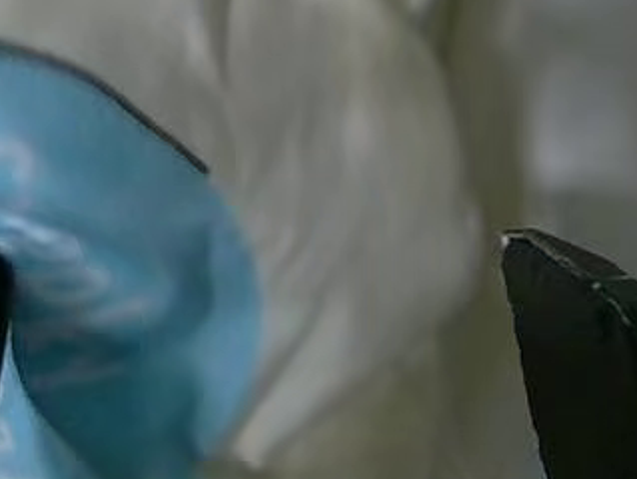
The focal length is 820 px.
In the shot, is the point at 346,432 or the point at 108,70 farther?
the point at 346,432

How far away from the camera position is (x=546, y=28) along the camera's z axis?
164 millimetres

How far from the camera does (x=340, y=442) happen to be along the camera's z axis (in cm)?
12.3

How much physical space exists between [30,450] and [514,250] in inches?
2.67

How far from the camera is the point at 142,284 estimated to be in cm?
10.1

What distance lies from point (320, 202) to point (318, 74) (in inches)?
0.67

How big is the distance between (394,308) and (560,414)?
0.026m

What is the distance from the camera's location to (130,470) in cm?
11.0

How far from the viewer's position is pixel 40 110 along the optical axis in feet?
0.321

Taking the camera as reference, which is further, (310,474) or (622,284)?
(310,474)

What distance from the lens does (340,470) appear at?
126 millimetres

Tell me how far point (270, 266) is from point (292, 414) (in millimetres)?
21

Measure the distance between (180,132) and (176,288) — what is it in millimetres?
20

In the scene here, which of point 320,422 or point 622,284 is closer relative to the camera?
point 622,284

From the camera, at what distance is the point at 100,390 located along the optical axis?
0.105 m

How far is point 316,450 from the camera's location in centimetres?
12.1

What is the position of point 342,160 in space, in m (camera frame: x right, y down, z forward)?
(0.003, -0.011, 0.110)

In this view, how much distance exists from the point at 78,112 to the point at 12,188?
0.042 feet

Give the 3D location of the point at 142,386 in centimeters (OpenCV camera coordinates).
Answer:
(-2.3, 1.9, 10.7)

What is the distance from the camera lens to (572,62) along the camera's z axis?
0.559 feet

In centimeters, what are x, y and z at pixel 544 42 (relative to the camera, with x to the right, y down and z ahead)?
(4.3, -3.8, 16.3)
